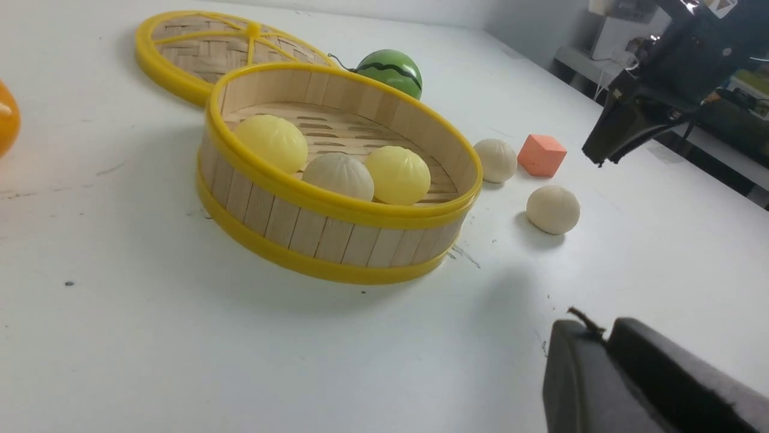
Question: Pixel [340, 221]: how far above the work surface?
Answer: 5.0 centimeters.

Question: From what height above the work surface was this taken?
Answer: 25.0 centimeters.

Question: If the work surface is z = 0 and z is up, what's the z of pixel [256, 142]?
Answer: 5.7 centimeters.

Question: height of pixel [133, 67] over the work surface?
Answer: 0.0 centimeters.

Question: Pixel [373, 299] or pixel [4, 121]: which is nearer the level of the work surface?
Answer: Pixel [373, 299].

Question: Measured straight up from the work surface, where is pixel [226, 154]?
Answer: 5.6 centimeters.

